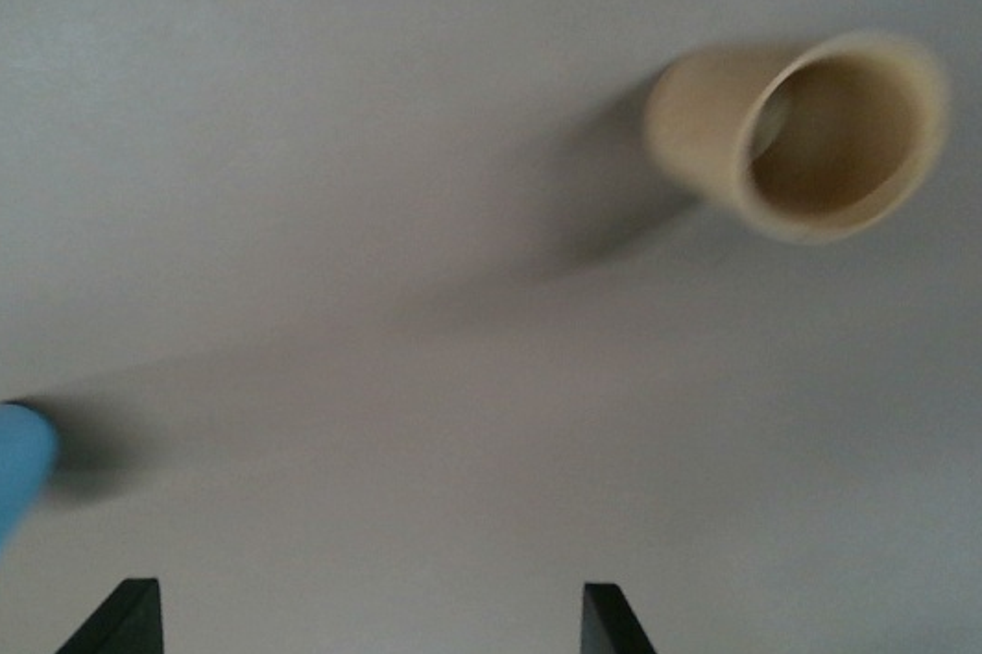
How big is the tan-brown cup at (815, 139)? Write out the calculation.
Physical span ~ 14.3 cm
Opposite edges: (651, 157), (945, 126)
Span in pixels = sqrt((945 - 651)**2 + (157 - 126)**2) = 296 px
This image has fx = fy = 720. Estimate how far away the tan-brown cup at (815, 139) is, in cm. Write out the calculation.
Depth = focal length * physical span / span in pixels = 720 * 14.3 / 296 = 34.8 cm
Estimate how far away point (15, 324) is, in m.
0.447
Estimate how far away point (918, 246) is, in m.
0.436
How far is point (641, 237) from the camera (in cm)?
43.1
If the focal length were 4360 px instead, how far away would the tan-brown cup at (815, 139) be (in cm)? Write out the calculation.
Depth = focal length * physical span / span in pixels = 4360 * 14.3 / 296 = 210.6 cm
